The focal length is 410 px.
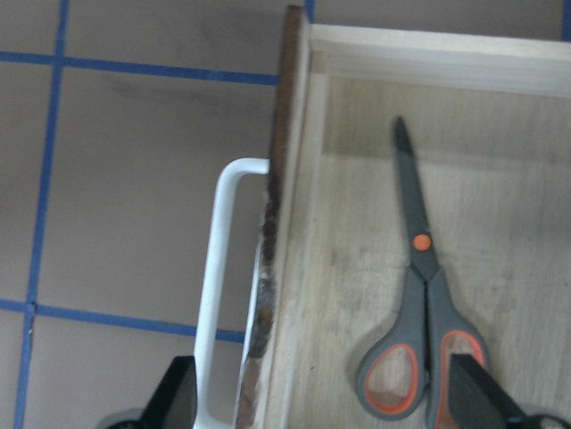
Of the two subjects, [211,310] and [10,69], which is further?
[10,69]

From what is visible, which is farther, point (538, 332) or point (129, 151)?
point (129, 151)

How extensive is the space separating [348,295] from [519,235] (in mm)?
111

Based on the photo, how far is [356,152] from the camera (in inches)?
10.55

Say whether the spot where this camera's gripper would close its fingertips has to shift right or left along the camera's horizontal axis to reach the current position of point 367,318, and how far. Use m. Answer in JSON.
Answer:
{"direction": "right", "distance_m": 0.038}

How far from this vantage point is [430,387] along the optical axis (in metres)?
0.25

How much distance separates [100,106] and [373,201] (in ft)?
0.94

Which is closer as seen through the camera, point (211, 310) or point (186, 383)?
point (186, 383)

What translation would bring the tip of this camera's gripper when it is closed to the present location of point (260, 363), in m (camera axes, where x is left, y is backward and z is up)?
(0.026, -0.045, -0.016)

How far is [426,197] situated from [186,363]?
0.600ft

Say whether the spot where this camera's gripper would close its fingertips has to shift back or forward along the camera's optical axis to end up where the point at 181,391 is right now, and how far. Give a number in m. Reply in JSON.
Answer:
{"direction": "back", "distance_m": 0.036}

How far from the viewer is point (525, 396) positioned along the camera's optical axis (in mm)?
247

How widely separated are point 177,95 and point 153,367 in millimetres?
258

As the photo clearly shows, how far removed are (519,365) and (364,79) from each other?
0.20 metres

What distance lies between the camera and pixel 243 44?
0.39m

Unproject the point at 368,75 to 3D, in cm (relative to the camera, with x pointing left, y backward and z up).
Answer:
(-5.1, -26.2, 8.8)

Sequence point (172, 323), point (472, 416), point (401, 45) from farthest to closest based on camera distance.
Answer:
point (172, 323) → point (401, 45) → point (472, 416)

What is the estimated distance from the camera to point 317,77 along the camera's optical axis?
0.24m

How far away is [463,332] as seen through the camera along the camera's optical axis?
0.805 feet

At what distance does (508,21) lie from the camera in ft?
1.25

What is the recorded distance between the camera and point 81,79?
39.9 centimetres

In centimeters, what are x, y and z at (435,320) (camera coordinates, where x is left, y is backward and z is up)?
(-8.7, -24.7, -6.4)

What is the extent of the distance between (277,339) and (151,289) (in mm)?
202

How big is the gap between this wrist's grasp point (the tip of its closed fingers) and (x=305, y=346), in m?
0.11

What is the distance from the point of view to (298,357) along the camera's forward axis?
0.27 meters

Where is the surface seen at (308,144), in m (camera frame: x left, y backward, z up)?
(-0.011, -0.235, 0.039)

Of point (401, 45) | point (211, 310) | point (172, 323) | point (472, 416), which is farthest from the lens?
point (172, 323)
